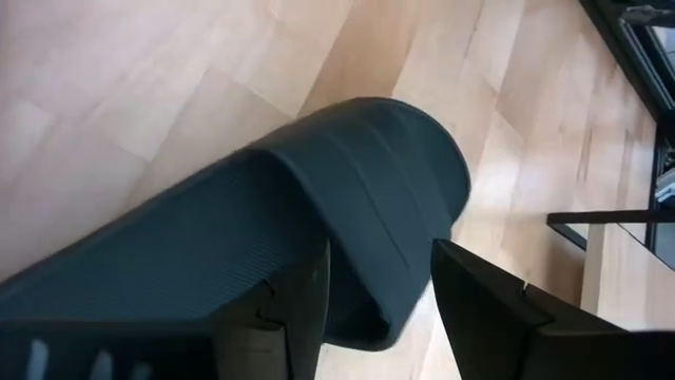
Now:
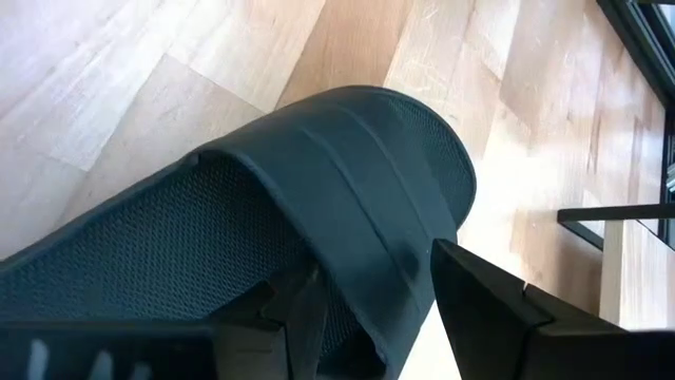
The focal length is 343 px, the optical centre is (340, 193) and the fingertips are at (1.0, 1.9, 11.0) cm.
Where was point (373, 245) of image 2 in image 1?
[381, 236]
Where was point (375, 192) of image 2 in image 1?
[384, 187]
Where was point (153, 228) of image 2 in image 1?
[203, 214]
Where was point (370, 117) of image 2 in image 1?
[381, 124]
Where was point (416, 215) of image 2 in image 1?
[417, 209]
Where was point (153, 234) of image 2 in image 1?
[202, 220]
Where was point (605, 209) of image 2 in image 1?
[593, 213]
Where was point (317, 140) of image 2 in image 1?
[339, 142]
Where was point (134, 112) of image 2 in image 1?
[187, 113]
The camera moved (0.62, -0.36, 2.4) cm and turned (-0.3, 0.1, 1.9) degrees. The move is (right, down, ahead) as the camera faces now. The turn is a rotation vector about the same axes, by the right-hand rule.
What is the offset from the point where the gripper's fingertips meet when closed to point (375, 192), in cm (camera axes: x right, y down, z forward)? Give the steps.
In image 1: (384, 187)
Lens distortion: small
Corrected for the turn = (384, 187) rotated by (0.3, -0.1, -1.9) degrees = (383, 184)
Parallax in x = 383 - 375 = 8 px, too small to triangulate
Estimated depth ~ 11.7 cm
Right of the camera = (x - centre x) * depth / focal length = (375 - 340) * 11.7 / 343 = 1.2 cm
Down from the camera = (y - centre y) * depth / focal length = (192 - 193) * 11.7 / 343 = 0.0 cm
From the fingertips = (right, down, depth) - fingertips = (1.2, 0.0, 11.7) - (1.0, 1.9, 11.0) = (0.2, -1.9, 0.7) cm
Between the fingers? maybe
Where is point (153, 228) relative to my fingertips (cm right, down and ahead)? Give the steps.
In image 1: (203, 214)
Lens distortion: small
Corrected for the turn = (203, 214) rotated by (0.3, -0.1, -1.9) degrees = (203, 217)
Parallax in x = 203 - 153 = 50 px
Pixels from centre = 203 - 340 = -137 px
Depth = (focal length * move right - pixels from centre * move ahead) / parallax = (343 * 0.62 - (-137) * 2.4) / 50 = (212.66 - (-328.8)) / 50 = 541.46 / 50 = 10.8 cm
Right of the camera = (x - centre x) * depth / focal length = (153 - 340) * 10.8 / 343 = -5.9 cm
Down from the camera = (y - centre y) * depth / focal length = (228 - 193) * 10.8 / 343 = 1.1 cm
From the fingertips = (right, down, depth) - fingertips = (-5.9, 1.1, 10.8) - (1.0, 1.9, 11.0) = (-6.9, -0.8, -0.2) cm
Between the fingers? no
